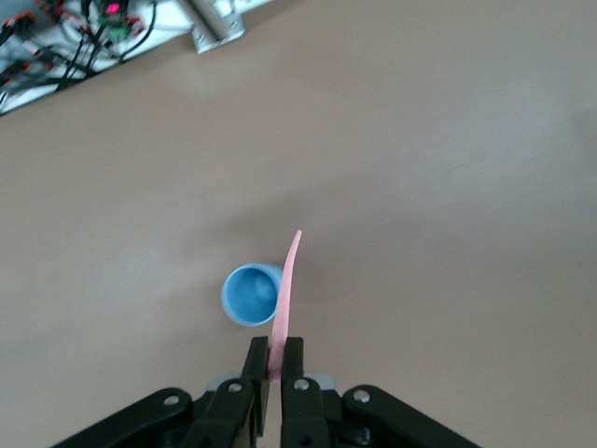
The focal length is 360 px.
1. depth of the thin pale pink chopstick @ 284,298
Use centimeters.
Somewhere near 19cm.
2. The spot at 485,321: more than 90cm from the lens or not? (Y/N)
N.
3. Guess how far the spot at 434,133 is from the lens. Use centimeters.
Roughly 53cm.
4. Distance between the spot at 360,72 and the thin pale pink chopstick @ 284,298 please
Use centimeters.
About 46cm apart.
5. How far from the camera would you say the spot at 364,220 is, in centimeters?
Close to 54cm.
